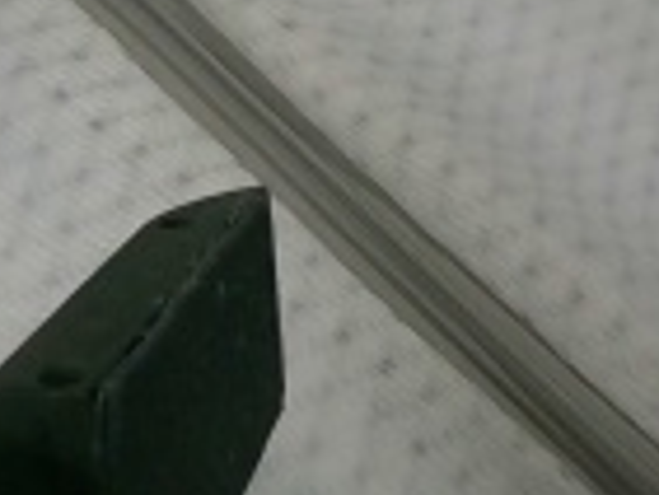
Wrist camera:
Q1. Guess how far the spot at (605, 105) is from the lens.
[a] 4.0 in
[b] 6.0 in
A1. b

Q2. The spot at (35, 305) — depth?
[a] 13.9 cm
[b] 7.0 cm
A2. a

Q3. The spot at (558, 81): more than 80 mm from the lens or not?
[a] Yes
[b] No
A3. a

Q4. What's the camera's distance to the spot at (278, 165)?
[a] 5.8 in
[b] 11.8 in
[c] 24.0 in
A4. a

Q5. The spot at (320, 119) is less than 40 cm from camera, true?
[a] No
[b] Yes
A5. b

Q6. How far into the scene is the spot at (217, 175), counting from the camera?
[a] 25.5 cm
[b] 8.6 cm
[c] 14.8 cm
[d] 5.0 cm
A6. c

